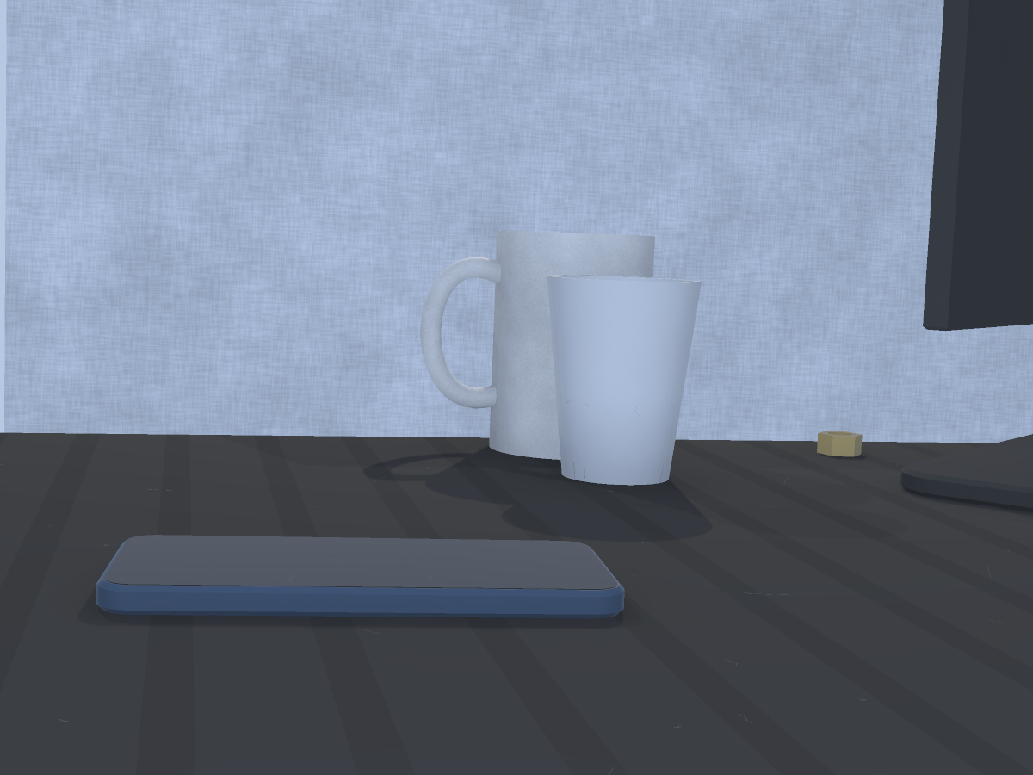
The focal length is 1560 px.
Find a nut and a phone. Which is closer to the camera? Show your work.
Nut: pixel (839, 443), depth ≈ 77.7 cm
Phone: pixel (357, 578), depth ≈ 43.5 cm
Depths: 43.5 < 77.7
Closer: phone
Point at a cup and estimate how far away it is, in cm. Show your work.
Location: (620, 373)
Opposite edges: (616, 484), (624, 277)
Size in pixels = √((624 - 616)² + (484 - 277)²) = 207 px
Real size ≈ 8.9 cm
Distance = focal length · real size / size in pixels = 1560 · 8.9 / 207 = 67.1 cm
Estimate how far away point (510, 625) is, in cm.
42.3
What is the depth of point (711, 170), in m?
1.16
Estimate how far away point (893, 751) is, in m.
0.33
